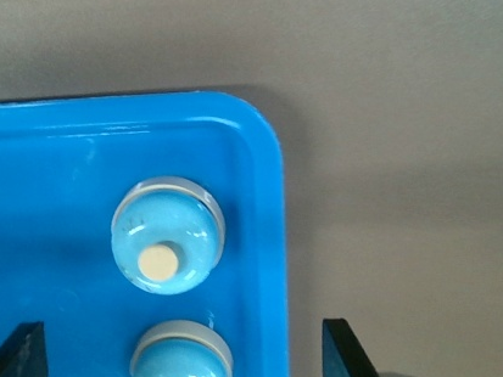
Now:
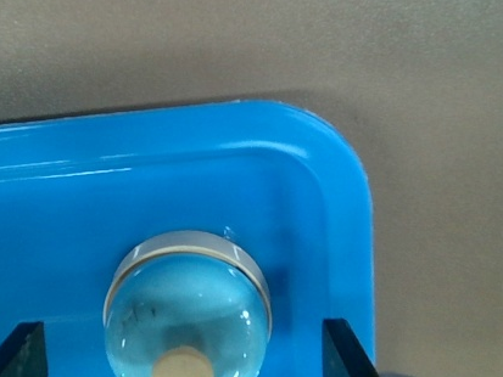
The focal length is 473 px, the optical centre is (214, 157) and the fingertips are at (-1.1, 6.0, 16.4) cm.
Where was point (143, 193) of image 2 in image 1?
[142, 150]
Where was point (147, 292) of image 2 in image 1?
[141, 211]
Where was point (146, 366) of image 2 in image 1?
[136, 256]
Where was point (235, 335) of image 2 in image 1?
[195, 242]
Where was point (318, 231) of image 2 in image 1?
[250, 179]
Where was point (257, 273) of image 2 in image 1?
[216, 207]
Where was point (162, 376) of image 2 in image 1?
[145, 261]
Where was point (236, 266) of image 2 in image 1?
[201, 201]
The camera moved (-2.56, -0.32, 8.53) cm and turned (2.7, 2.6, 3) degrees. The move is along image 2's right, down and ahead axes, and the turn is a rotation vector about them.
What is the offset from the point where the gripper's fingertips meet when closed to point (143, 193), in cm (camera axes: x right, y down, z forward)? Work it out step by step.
Same point in image 1: (142, 150)
Lens distortion: small
With the camera's turn undone = (142, 150) rotated by (-2.7, -2.6, -3) degrees = (120, 177)
Shift in x = 120 - 143 = -23 px
Pixels from centre = 120 - 214 = -94 px
Depth = (focal length × move right - pixels from centre × move ahead) / shift = (473 × (-2.56) - (-94) × 8.53) / (-23) = (-1210.88 - (-801.82)) / (-23) = -409.06 / (-23) = 17.8 cm
Right of the camera = (x - centre x) × depth / focal length = (143 - 214) × 17.8 / 473 = -2.7 cm
Down from the camera = (y - centre y) × depth / focal length = (193 - 157) × 17.8 / 473 = 1.4 cm
Offset = (right, down, depth) - fingertips = (-2.7, 1.4, 17.8) - (-1.1, 6.0, 16.4) = (-1.6, -4.6, 1.4) cm
Would the fingertips close on that exact spot? no
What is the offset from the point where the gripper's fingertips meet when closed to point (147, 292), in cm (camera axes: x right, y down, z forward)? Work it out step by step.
Same point in image 1: (141, 211)
Lens distortion: small
With the camera's turn undone = (141, 211) rotated by (-2.7, -2.6, -3) degrees = (122, 239)
Shift in y = 239 - 292 = -53 px
Pixels from centre = 239 - 157 = 82 px
Depth = (focal length × move down - pixels from centre × move ahead) / shift = (473 × (-0.32) - 82 × 8.53) / (-53) = (-151.36 - 699.46) / (-53) = -850.82 / (-53) = 16.1 cm
Right of the camera = (x - centre x) × depth / focal length = (147 - 214) × 16.1 / 473 = -2.3 cm
Down from the camera = (y - centre y) × depth / focal length = (292 - 157) × 16.1 / 473 = 4.6 cm
Offset = (right, down, depth) - fingertips = (-2.3, 4.6, 16.1) - (-1.1, 6.0, 16.4) = (-1.2, -1.4, -0.3) cm
Would the fingertips close on that exact spot? maybe
